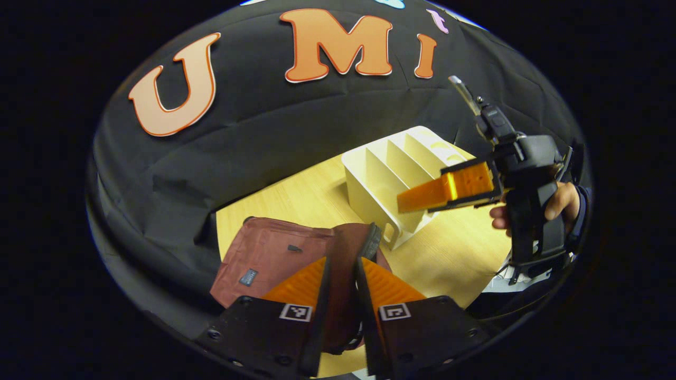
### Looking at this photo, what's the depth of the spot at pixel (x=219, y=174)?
45.9cm

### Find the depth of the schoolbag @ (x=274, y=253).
33.6cm

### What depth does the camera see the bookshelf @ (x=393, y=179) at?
40.3cm

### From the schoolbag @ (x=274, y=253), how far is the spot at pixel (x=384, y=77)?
70.0cm

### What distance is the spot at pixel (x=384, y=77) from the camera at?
44.8cm

